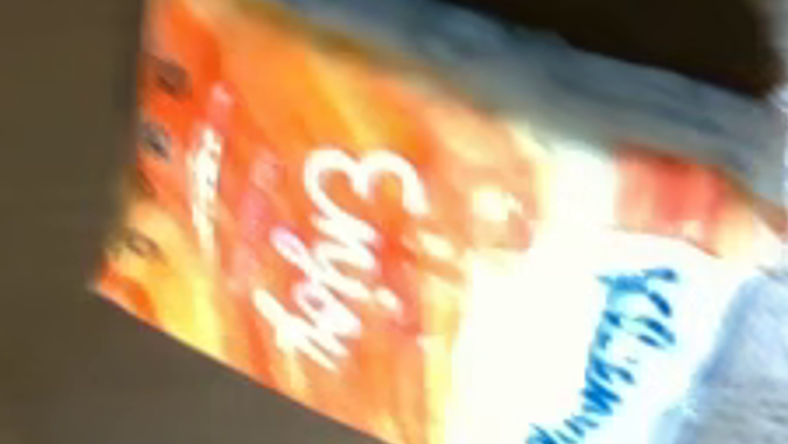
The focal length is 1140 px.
Is the packet's width under 26 mm? Answer yes or no. no
